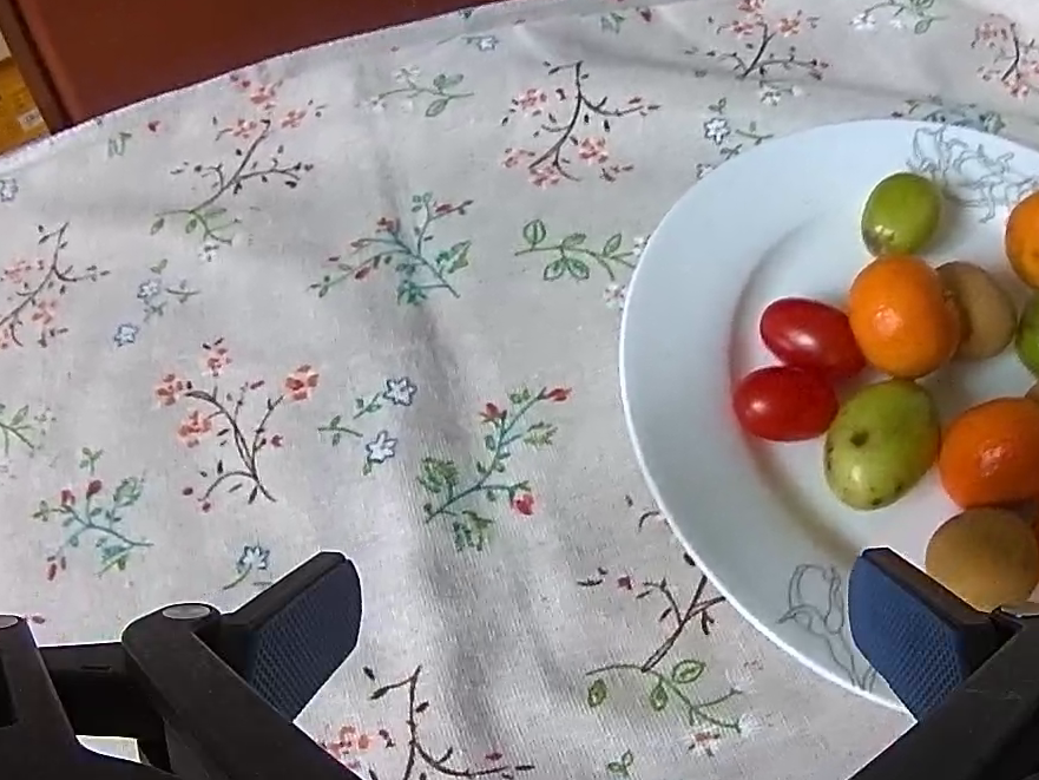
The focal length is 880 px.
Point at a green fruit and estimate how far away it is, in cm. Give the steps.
Location: (883, 439)
Edges: (842, 405), (917, 480)
Apparent size = √((917 - 842)² + (480 - 405)²) = 106 px
True size ≈ 2.6 cm
Distance from the camera = focal length · true size / apparent size = 880 · 2.6 / 106 = 21.6 cm
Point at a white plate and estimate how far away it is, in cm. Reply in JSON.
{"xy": [771, 225], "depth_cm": 27.0}
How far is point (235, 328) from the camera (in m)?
0.258
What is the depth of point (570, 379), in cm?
24.8
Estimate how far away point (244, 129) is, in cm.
30.7
